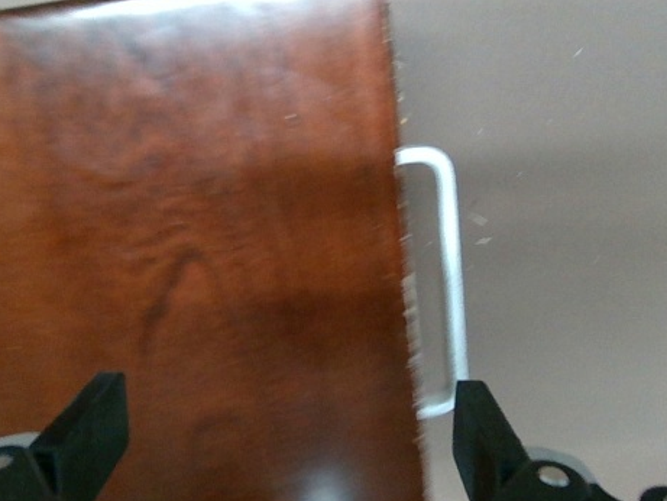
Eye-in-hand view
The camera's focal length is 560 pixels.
From this vantage point, how far off is the surface at [326, 317]? Answer in a sentence.
The estimated depth of the surface at [326, 317] from the camera is 274 mm.
Work out how far the surface at [625, 246] is from the camera's viewpoint. Answer in a sentence.
Looking through the camera, the surface at [625, 246] is about 497 mm away.
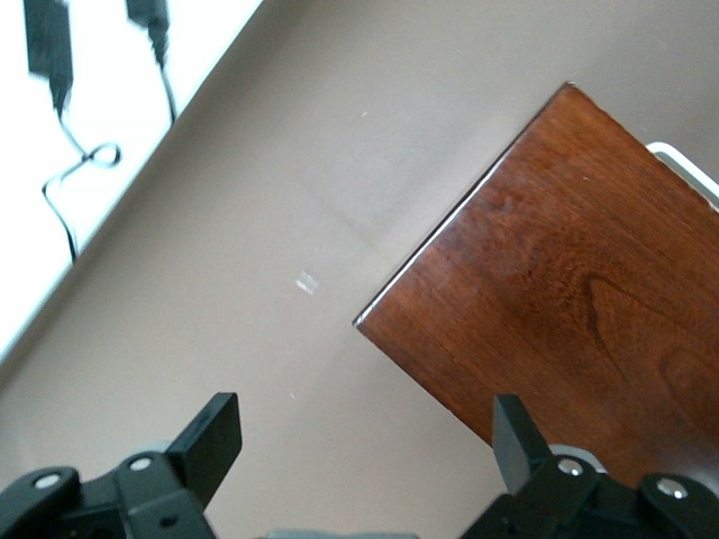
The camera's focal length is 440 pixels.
From this vantage point, how far off is the surface at [301, 392]? Answer in a sentence.
The estimated depth of the surface at [301, 392] from the camera is 613 mm.
Work out how far the surface at [609, 370] is from the camera's viewpoint. Answer in a sentence.
Looking through the camera, the surface at [609, 370] is about 349 mm away.
